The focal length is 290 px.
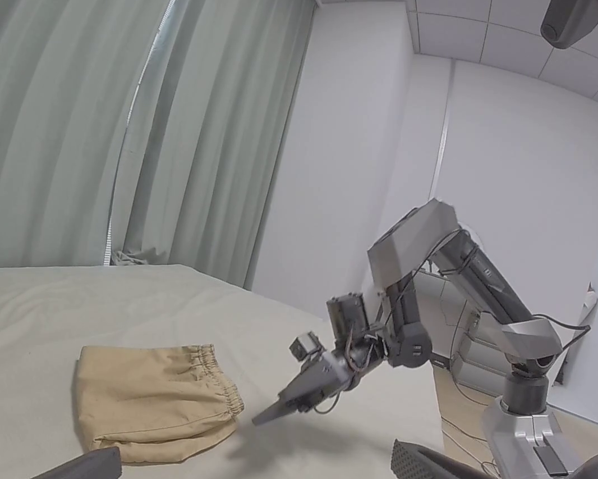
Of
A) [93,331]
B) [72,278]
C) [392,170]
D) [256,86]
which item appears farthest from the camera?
[392,170]

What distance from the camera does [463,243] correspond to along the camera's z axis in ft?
1.38

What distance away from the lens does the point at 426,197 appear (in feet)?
8.91

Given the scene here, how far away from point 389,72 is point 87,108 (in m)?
2.17

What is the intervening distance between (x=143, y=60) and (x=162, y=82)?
16.1 centimetres

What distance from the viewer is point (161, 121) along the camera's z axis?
135.4 centimetres

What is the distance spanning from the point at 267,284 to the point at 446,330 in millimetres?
1731

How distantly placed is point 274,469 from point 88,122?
1.37 m

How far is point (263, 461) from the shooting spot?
1.090 ft

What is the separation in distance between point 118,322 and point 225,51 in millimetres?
1711

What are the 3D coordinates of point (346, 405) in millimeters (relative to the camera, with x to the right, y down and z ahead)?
(114, 350, 565)

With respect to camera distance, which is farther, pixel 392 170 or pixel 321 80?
pixel 392 170

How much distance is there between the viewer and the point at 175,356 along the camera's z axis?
0.48m

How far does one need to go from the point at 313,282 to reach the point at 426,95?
2204mm

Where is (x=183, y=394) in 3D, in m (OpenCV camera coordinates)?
(-0.168, 0.224, 0.363)

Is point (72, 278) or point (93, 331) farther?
point (72, 278)

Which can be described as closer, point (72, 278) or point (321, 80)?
point (72, 278)

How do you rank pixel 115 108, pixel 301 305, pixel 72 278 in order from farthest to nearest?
pixel 301 305 → pixel 115 108 → pixel 72 278

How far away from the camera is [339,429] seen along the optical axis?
0.46 meters

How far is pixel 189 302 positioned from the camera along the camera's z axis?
3.285 ft

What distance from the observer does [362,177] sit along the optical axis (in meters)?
2.28

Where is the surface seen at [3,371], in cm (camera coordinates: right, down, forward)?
(-47.5, 18.9, 28.7)

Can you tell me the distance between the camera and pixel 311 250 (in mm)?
2336
